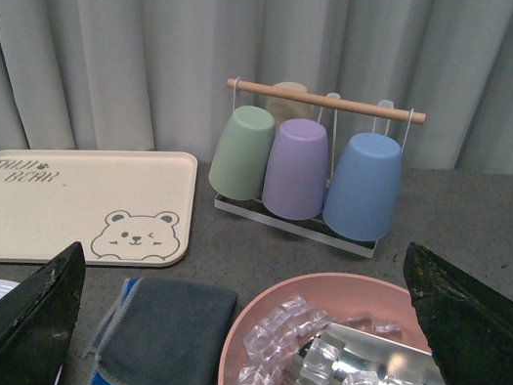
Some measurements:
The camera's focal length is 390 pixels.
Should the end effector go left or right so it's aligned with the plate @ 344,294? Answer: Right.
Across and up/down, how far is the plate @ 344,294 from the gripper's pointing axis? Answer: Right by 11.3 cm, down by 19.6 cm.
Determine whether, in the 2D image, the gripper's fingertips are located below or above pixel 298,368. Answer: Above.
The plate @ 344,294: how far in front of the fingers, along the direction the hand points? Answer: 16.0 cm.
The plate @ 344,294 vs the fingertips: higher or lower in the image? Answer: Lower.
